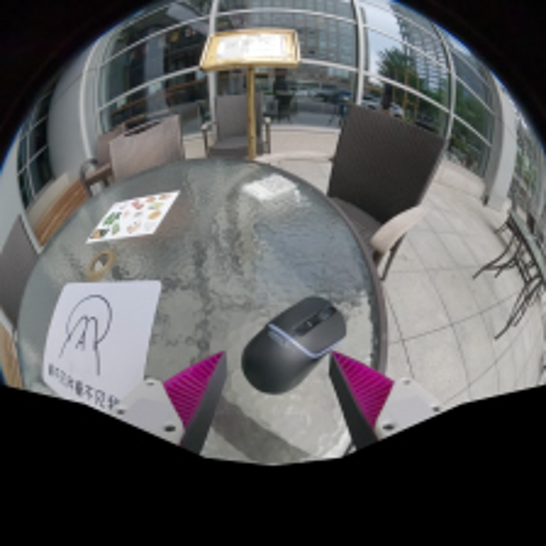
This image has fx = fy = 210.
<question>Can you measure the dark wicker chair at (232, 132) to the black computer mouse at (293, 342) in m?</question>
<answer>2.428 meters</answer>
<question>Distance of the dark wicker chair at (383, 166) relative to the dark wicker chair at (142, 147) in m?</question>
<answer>1.327 meters</answer>
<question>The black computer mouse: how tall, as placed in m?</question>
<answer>0.040 meters</answer>
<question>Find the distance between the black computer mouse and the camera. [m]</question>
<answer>0.175 meters</answer>
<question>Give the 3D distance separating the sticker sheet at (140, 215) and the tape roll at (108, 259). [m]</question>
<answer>0.128 meters</answer>
